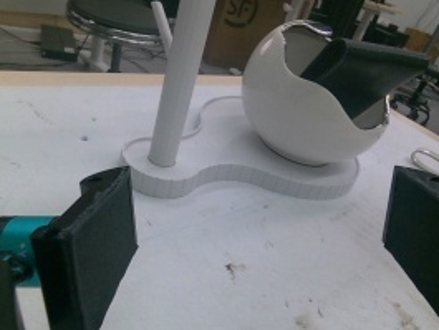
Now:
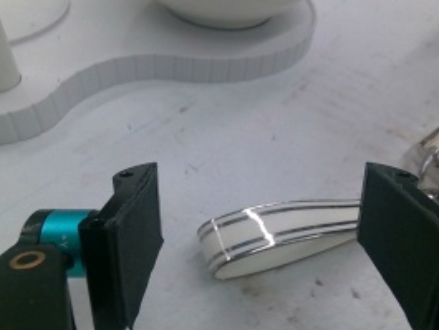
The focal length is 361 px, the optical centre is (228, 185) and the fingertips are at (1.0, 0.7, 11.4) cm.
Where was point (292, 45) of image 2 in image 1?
[341, 184]
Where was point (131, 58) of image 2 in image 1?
[240, 167]
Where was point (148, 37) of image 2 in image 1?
[250, 156]
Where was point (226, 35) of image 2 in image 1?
[298, 167]
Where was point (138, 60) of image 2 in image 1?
[243, 169]
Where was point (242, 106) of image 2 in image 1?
[303, 215]
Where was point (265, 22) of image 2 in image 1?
[324, 165]
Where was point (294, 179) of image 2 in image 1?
[334, 268]
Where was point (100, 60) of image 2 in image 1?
[221, 163]
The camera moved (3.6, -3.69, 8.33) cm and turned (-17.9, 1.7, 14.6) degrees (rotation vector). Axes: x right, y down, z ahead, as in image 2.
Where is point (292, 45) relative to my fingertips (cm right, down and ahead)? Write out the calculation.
Match in image 1: (341, 184)
Lens distortion: small
Without the rotation = (341, 184) rotated by (17.9, -1.7, -14.6) degrees = (317, 39)
Disparity in x = 317 - 292 = 25 px
Pixels from centre = 317 - 228 = 89 px
Depth = (focal length * move right - pixels from centre * move ahead) / disparity = (361 * 3.6 - 89 * 8.33) / 25 = (1299.6 - 741.37) / 25 = 558.23 / 25 = 22.3 cm
Right of the camera = (x - centre x) * depth / focal length = (292 - 228) * 22.3 / 361 = 4.0 cm
Down from the camera = (y - centre y) * depth / focal length = (45 - 185) * 22.3 / 361 = -8.6 cm
From the fingertips = (right, down, depth) - fingertips = (4.0, -8.6, 22.3) - (1.0, 0.7, 11.4) = (3.0, -9.3, 10.9) cm
Would closing now pinch that exact spot? no
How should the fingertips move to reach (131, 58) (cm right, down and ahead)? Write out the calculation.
Match in image 1: (240, 167)
Lens distortion: small
Without the rotation = (240, 167) rotated by (17.9, -1.7, -14.6) degrees = (209, 48)
Disparity in x = 209 - 131 = 78 px
Pixels from centre = 209 - 228 = -19 px
Depth = (focal length * move right - pixels from centre * move ahead) / disparity = (361 * 3.6 - (-19) * 8.33) / 78 = (1299.6 - (-158.27)) / 78 = 1457.87 / 78 = 18.7 cm
Right of the camera = (x - centre x) * depth / focal length = (131 - 228) * 18.7 / 361 = -5.0 cm
Down from the camera = (y - centre y) * depth / focal length = (58 - 185) * 18.7 / 361 = -6.6 cm
From the fingertips = (right, down, depth) - fingertips = (-5.0, -6.6, 18.7) - (1.0, 0.7, 11.4) = (-6.0, -7.3, 7.3) cm
Would closing now pinch that exact spot? no
